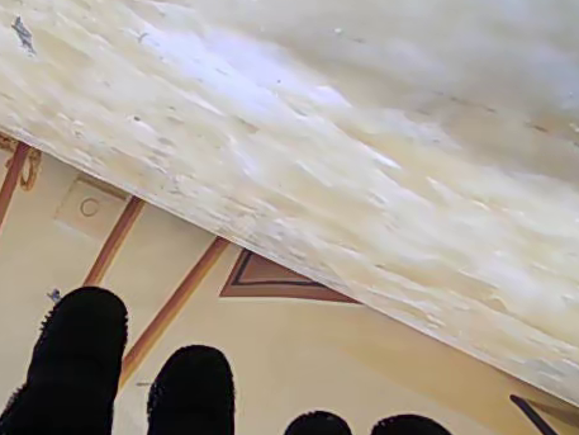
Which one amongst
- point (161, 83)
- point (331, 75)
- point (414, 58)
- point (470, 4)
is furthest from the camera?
point (161, 83)

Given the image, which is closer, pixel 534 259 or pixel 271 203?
pixel 534 259

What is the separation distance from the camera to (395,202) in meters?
0.26

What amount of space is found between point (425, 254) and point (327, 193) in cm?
5.2

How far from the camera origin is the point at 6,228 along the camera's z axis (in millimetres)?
505

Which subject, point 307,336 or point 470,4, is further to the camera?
point 307,336

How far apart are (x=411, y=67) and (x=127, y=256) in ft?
1.19

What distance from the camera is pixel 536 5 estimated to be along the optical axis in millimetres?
134

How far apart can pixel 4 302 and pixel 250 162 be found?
0.29 m

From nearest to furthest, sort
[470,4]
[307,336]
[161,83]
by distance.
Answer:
[470,4], [161,83], [307,336]

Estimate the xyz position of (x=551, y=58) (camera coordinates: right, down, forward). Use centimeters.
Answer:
(4.7, -3.0, 14.7)

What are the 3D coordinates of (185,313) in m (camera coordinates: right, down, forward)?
(-0.074, 0.068, 0.485)

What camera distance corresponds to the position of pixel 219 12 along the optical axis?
18.2 cm

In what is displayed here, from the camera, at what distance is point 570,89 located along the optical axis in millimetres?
155

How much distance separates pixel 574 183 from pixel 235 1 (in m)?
0.10

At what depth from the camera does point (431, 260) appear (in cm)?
31.1

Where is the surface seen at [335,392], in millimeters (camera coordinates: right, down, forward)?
(27, 116, 473)

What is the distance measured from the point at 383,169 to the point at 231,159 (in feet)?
0.28

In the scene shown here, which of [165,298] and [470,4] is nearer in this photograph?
[470,4]

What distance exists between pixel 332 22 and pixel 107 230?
0.37 m

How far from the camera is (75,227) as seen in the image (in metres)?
0.51

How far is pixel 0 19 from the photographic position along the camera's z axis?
25.7 cm

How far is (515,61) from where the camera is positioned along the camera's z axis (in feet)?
0.50
